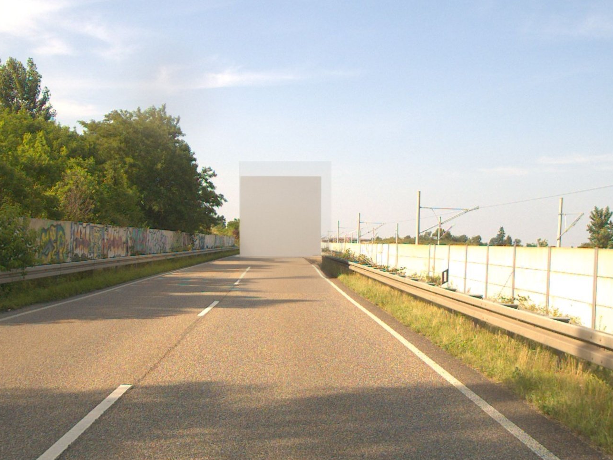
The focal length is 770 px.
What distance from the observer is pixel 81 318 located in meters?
14.9

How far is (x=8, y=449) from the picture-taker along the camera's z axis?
557 cm

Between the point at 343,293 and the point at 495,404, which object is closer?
the point at 495,404

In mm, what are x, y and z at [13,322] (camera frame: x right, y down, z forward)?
(-5370, 1613, 13978)

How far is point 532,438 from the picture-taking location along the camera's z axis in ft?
20.0

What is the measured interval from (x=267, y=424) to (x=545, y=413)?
2.56m

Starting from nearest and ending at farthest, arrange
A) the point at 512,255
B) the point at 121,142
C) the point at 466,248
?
the point at 512,255 → the point at 466,248 → the point at 121,142

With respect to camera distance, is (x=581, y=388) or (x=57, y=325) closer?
(x=581, y=388)

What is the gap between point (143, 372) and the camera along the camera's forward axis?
901cm

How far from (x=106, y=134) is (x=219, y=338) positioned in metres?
48.2

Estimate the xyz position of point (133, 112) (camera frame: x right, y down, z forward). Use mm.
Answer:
(-13897, -8998, 61764)

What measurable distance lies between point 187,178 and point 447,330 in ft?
170

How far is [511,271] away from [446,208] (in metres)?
29.3

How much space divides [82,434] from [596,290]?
2579 centimetres

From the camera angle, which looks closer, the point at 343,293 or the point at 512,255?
the point at 343,293

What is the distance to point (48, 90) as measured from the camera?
6473 cm

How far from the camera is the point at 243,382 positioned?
8.53 meters

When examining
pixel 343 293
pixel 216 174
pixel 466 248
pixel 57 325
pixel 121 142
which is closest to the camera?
pixel 57 325

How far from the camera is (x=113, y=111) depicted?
199 feet

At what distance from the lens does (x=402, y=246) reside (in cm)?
6465

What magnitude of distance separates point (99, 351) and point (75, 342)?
913 mm

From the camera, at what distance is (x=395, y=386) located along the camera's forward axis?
8.38 meters

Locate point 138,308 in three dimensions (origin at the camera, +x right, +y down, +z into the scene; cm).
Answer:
(-380, 170, 1724)
